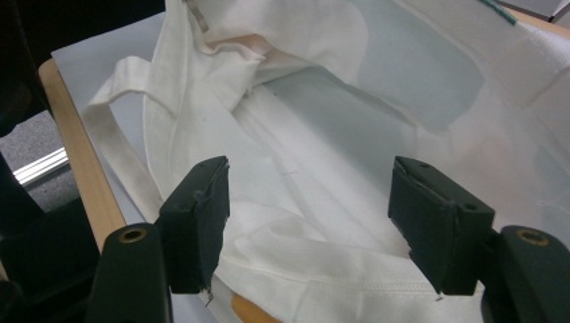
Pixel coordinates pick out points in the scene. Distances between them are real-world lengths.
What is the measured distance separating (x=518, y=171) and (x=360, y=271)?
0.104 metres

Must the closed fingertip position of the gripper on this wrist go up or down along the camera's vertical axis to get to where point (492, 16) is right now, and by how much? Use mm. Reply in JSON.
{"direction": "up", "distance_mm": 76}

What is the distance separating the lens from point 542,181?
0.466ft

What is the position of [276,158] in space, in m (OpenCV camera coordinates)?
(-0.007, -0.003, 0.268)

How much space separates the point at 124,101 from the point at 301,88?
211 mm

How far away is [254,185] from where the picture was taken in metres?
0.223

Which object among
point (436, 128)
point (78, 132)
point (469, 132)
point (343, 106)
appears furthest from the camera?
point (78, 132)

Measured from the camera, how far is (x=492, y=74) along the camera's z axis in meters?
0.154

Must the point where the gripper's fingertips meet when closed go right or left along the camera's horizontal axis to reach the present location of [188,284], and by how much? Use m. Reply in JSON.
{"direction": "left", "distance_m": 0.033}

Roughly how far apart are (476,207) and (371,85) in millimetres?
201

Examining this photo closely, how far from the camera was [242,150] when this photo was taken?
240 millimetres

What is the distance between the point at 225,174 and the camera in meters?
0.102

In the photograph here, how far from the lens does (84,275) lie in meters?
0.329

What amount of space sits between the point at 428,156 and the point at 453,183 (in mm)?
161

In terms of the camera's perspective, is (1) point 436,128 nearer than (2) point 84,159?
Yes

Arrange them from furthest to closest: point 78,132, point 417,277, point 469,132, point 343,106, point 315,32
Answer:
point 78,132, point 343,106, point 315,32, point 469,132, point 417,277

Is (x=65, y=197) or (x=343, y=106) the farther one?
(x=65, y=197)

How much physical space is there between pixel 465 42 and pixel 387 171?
0.119 metres

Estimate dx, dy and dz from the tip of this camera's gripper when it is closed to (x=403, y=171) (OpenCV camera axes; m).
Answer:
(0.029, -0.003, -0.020)

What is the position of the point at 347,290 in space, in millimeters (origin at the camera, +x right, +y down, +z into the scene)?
(29, 58, 132)

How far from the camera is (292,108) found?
306 millimetres

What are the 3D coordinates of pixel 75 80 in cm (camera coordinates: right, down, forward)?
(-27.2, -10.6, 37.8)

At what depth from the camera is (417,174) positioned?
0.290 feet

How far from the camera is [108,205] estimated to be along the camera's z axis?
27.9 cm

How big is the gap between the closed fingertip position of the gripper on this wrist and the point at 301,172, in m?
0.145

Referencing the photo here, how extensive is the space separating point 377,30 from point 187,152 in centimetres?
17.6
